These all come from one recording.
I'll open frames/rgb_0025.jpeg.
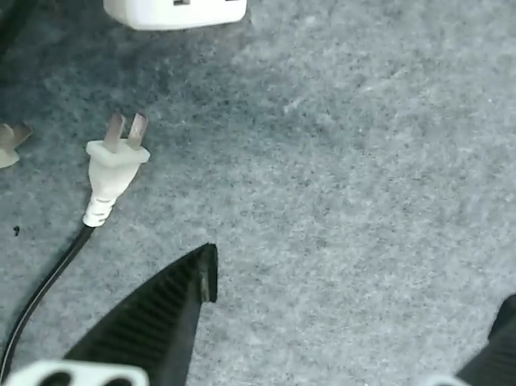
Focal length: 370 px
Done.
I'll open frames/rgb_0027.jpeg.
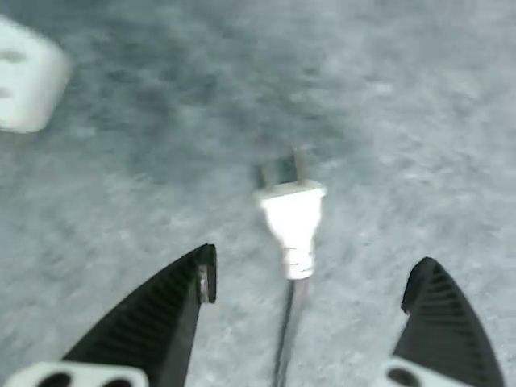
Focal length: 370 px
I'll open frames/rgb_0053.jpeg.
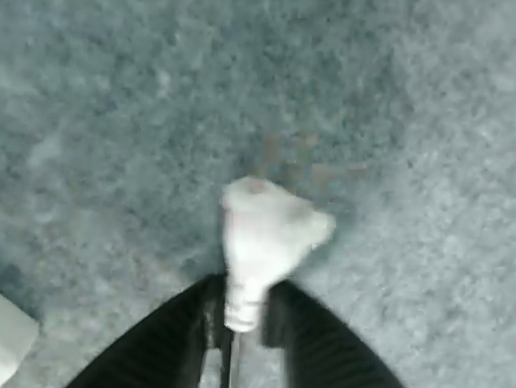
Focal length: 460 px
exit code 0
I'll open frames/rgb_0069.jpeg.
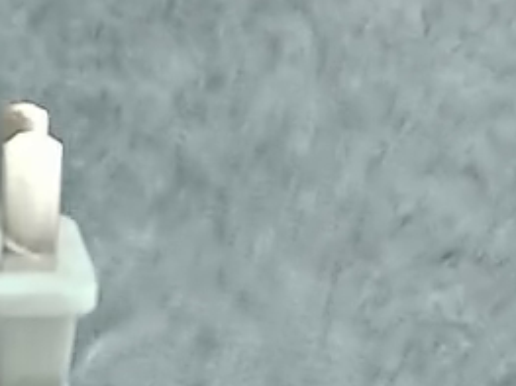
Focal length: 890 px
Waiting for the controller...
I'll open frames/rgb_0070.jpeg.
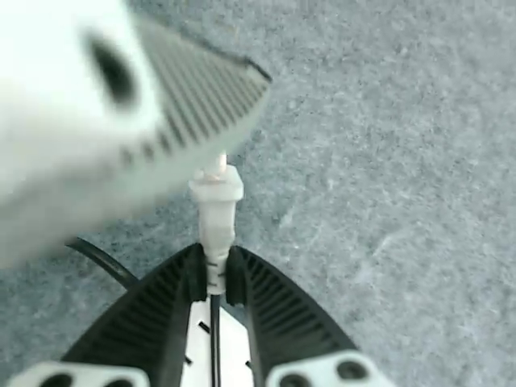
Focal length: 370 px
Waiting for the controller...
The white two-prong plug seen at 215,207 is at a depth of 11.3 cm.
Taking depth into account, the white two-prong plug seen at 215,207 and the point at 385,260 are 10.5 cm apart.
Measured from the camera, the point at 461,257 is 18.6 cm away.
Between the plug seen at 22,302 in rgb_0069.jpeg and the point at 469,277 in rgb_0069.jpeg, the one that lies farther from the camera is the point at 469,277 in rgb_0069.jpeg.
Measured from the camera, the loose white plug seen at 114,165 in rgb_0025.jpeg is 14.7 cm away.
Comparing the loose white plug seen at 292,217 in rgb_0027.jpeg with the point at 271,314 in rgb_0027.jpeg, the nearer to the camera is the loose white plug seen at 292,217 in rgb_0027.jpeg.
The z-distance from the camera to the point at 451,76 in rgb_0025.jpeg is 16.1 cm.
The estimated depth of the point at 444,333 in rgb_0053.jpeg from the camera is 15.3 cm.
